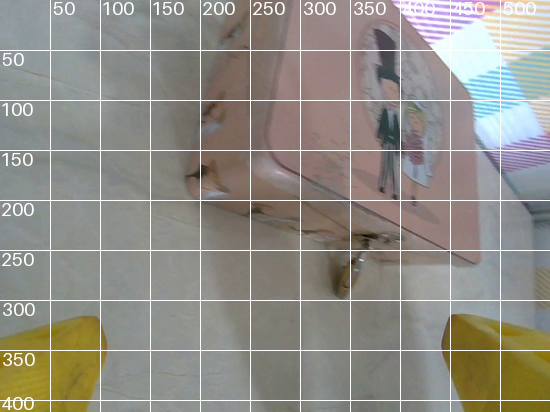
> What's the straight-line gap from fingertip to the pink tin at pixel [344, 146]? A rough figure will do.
Measured from the fingertips, the pink tin at pixel [344, 146] is 13 centimeters away.
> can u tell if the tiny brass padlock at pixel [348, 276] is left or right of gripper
Measured against the claw, the tiny brass padlock at pixel [348, 276] lies right.
